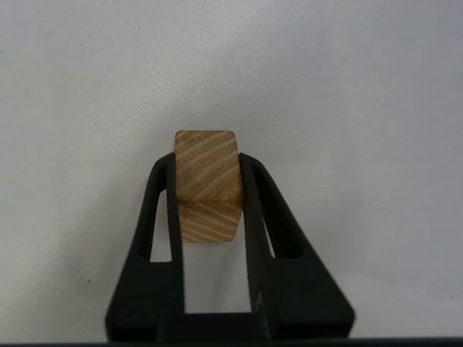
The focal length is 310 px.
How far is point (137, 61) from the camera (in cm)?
12.6
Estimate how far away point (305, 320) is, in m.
0.065
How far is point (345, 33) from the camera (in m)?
0.127
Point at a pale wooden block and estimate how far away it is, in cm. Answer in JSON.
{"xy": [209, 182], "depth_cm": 10.8}
